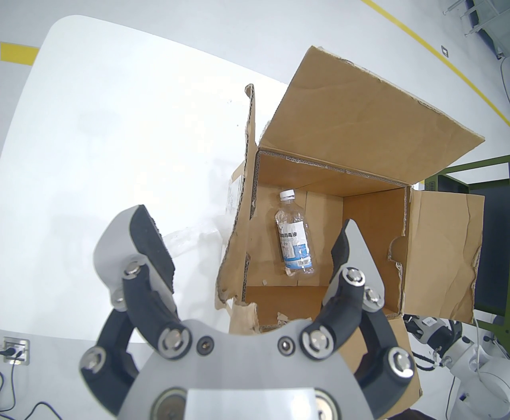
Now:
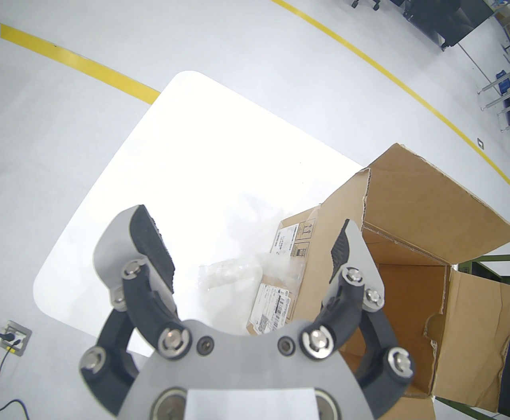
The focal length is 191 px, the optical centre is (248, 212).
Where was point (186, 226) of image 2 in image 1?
[122, 206]
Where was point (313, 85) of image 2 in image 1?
[261, 5]
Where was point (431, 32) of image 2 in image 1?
out of view
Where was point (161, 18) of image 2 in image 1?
out of view
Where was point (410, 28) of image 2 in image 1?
out of view
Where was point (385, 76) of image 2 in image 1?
out of view
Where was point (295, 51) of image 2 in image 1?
out of view
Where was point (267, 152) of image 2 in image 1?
[197, 97]
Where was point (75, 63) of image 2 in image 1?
out of view
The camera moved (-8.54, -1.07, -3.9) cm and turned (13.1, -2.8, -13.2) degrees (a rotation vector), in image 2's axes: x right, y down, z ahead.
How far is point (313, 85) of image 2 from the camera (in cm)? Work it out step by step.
Same point in image 1: (261, 5)
Lens distortion: too large to triangulate
Estimated depth: about 140.5 cm
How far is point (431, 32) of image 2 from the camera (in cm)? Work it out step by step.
Same point in image 1: out of view, so can't triangulate
Estimated depth: about 212.8 cm
